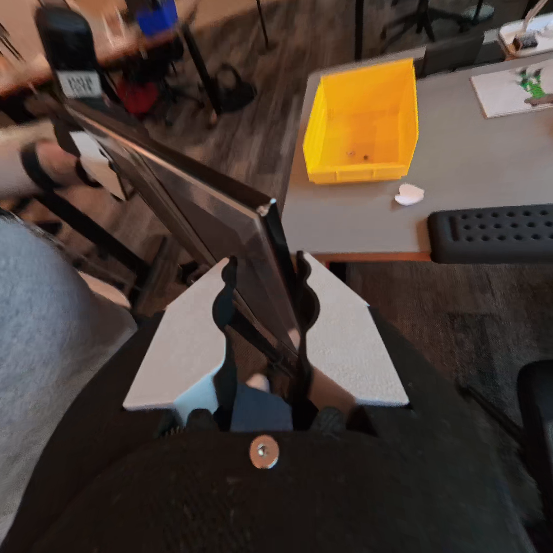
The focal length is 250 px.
(1) Camera distance of pixel (33, 283), in inches?
Solution: 9 inches
(2) Report the point-to-point distance between pixel (470, 230) and pixel (33, 283). Use inches.
Solution: 23 inches
(3) Tell me if pixel (209, 91) is nearer to the camera than 200 inches. Return a boolean.
Solution: true
(4) please estimate depth for pixel (147, 98)
Use inches.
Solution: 109 inches
(5) In this picture, how far from the camera is pixel (402, 288), in inches?
Solution: 46 inches
(6) Need depth of pixel (470, 230) from the camera. Use inches.
Solution: 17 inches
(7) Tell me which of pixel (427, 350) and pixel (161, 119) is more distant from the lens.
Solution: pixel (161, 119)
